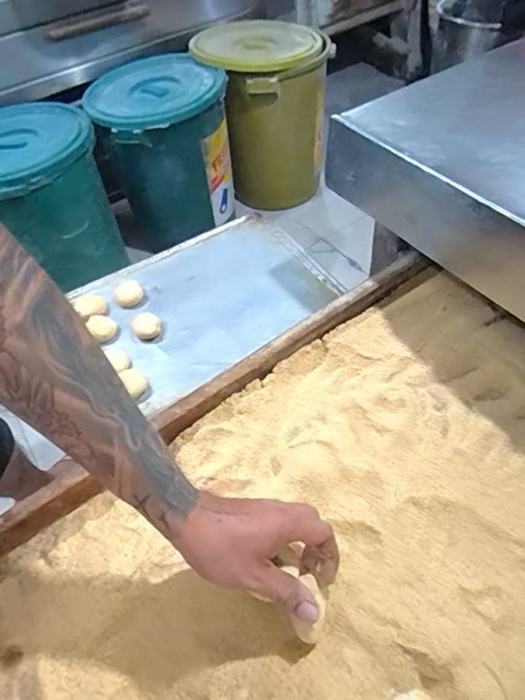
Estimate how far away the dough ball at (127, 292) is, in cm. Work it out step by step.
Edge pixels: (114, 294), (144, 294)
Real size ≈ 5.4 cm
Apparent size = 144 − 114 = 30 px
Focal length ≈ 460 px
Depth = focal length × real size ÷ apparent size = 460 × 5.4 ÷ 30 = 82.8 cm
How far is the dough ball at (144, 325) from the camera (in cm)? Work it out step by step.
Edge pixels: (131, 326), (162, 326)
Real size ≈ 5.2 cm
Apparent size = 162 − 131 = 31 px
Depth = focal length × real size ÷ apparent size = 460 × 5.2 ÷ 31 = 77.2 cm
